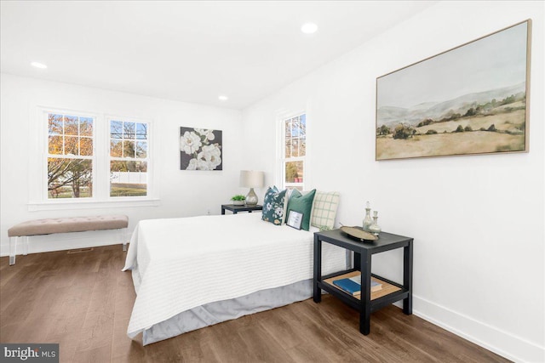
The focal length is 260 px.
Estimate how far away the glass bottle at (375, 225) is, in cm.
222.7
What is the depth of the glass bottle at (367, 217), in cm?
229.9
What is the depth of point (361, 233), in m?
2.128
